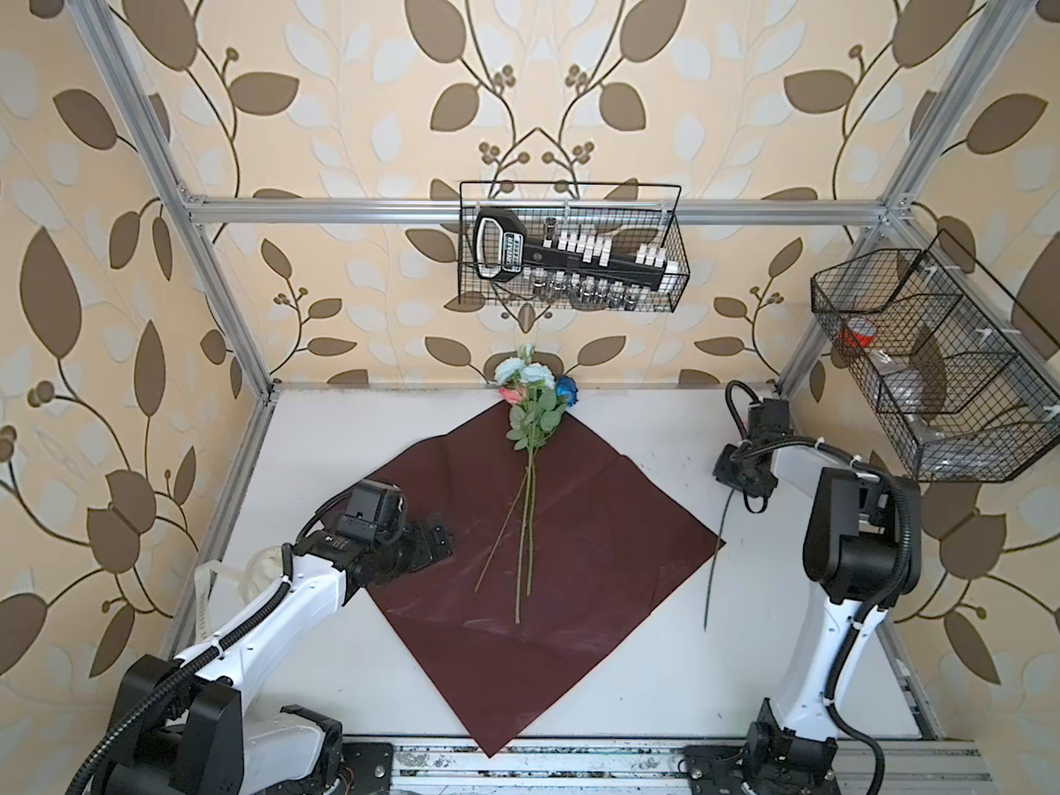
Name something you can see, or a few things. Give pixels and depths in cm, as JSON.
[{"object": "black tool in basket", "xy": [501, 251], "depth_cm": 88.1}]
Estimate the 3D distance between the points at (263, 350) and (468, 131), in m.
0.650
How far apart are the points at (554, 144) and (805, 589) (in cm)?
73.2
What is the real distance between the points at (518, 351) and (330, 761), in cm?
82.9
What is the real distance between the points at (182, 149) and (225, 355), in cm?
39.0
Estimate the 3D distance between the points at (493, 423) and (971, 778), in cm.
92.5
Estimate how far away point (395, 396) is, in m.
1.229
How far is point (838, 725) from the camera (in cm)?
62.6
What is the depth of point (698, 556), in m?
0.965
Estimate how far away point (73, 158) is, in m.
0.718
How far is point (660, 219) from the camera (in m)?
0.933
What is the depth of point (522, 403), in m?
1.157
